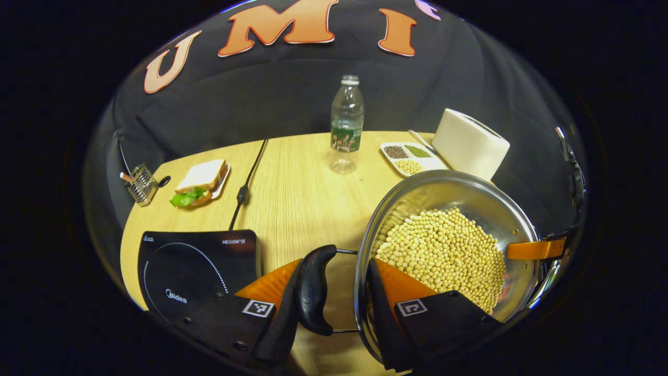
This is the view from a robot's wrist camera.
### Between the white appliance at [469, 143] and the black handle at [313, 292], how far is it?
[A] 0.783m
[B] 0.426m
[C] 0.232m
[B] 0.426m

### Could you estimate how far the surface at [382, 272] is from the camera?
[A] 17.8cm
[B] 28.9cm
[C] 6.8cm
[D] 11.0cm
[D] 11.0cm

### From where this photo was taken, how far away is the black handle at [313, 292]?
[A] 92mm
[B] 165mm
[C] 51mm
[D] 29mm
[A] 92mm

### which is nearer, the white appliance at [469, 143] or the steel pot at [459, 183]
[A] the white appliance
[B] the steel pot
[B] the steel pot

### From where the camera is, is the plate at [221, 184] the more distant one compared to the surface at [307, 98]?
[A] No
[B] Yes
[A] No

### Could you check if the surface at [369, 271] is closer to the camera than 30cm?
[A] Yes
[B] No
[A] Yes

